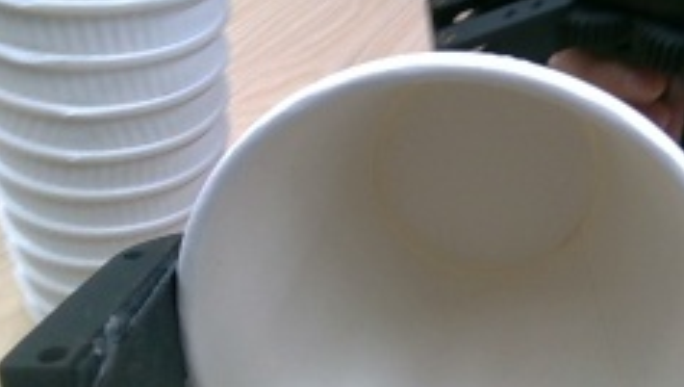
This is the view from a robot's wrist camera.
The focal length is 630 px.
1. please estimate depth for the cup seen at x=471, y=316
Answer in centimetres.
It's about 12.5 cm away.
2. Is the spot at pixel x=111, y=1 or is the spot at pixel x=567, y=160 the farther one from the camera?
The spot at pixel x=111, y=1 sits farther back.
3. Which of the two, the spot at pixel x=673, y=382 or the spot at pixel x=544, y=53, is further from the camera?
The spot at pixel x=544, y=53.
